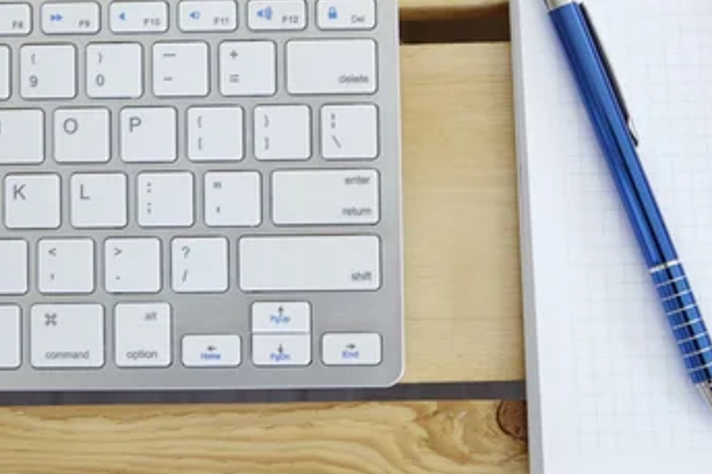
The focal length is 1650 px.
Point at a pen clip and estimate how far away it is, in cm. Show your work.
Position in the image: (609, 73)
Edges: (580, 3), (638, 143)
Span in pixels = √((638 - 580)² + (143 - 3)²) = 152 px
Actual span ≈ 4.3 cm
Distance = focal length × actual span / span in pixels = 1650 × 4.3 / 152 = 46.7 cm
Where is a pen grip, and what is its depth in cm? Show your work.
Position in the image: (686, 323)
Edges: (665, 263), (708, 379)
Span in pixels = √((708 - 665)² + (379 - 263)²) = 124 px
Actual span ≈ 3.4 cm
Distance = focal length × actual span / span in pixels = 1650 × 3.4 / 124 = 45.2 cm
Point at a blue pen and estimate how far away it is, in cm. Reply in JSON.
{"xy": [638, 191], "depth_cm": 46.2}
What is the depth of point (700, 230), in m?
0.47
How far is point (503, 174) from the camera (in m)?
0.48
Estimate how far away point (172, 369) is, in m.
0.46
